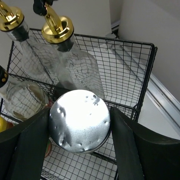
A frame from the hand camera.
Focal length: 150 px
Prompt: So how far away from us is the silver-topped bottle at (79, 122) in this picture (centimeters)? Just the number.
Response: 12.7

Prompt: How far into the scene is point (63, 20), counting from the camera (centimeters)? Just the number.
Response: 15.4

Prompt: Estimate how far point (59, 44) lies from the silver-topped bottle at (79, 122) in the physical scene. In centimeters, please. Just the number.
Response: 8.7

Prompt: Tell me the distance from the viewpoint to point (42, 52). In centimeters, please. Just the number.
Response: 22.5

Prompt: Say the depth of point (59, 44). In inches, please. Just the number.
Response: 6.3

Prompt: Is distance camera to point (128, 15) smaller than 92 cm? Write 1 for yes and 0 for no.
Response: 1

